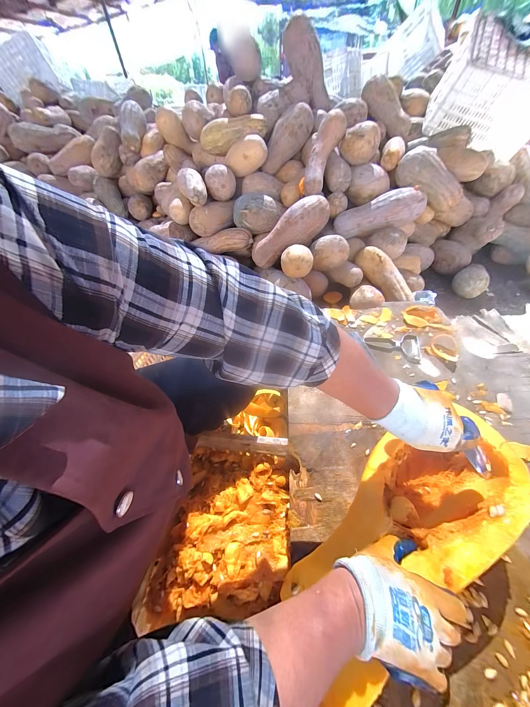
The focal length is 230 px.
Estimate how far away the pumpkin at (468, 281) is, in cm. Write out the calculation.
Edge pixels: (451, 281), (490, 281)
Actual size ~ 20.7 cm
Size in the image = 490 - 451 = 39 px
Distance = focal length * actual size / size in the image = 230 * 20.7 / 39 = 122.1 cm
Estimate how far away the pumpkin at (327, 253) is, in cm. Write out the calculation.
Edge pixels: (311, 250), (349, 250)
Actual size ~ 19.2 cm
Size in the image = 349 - 311 = 38 px
Distance = focal length * actual size / size in the image = 230 * 19.2 / 38 = 116.2 cm
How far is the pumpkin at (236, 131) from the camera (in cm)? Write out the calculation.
Edge pixels: (200, 145), (264, 117)
Actual size ~ 35.7 cm
Size in the image = sqrt((264 - 200)**2 + (145 - 117)**2) = 70 px
Distance = focal length * actual size / size in the image = 230 * 35.7 / 70 = 117.3 cm
